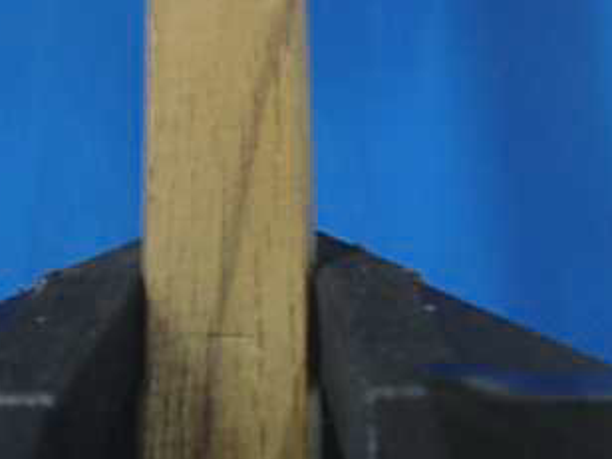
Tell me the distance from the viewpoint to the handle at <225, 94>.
12.3 cm
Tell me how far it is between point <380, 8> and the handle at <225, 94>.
15.9 cm
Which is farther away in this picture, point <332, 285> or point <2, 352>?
Point <332, 285>
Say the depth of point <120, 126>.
26.5 cm
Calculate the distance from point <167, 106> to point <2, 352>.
3.8 cm
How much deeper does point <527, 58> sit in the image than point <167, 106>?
15.1 cm
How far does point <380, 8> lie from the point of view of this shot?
27.7 cm
